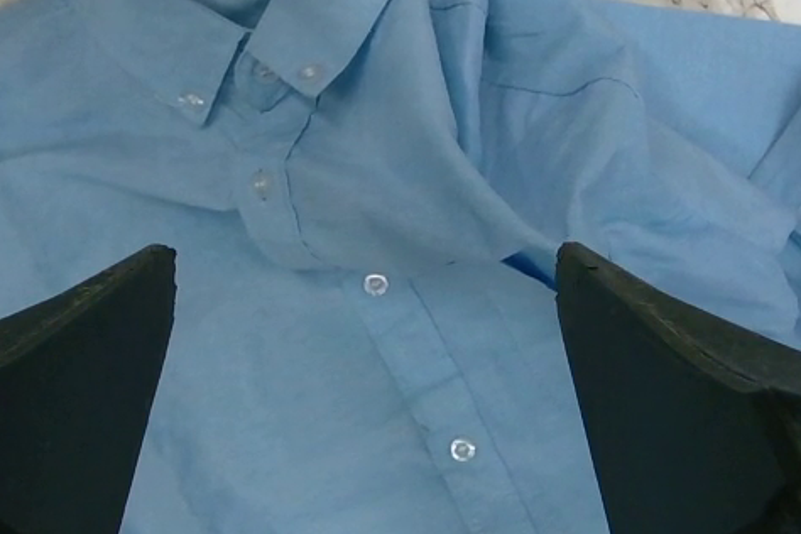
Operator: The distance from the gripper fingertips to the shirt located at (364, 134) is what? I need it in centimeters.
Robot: 12.2 cm.
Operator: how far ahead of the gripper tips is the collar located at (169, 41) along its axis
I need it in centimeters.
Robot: 14.7 cm.
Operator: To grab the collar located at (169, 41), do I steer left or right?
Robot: Left.
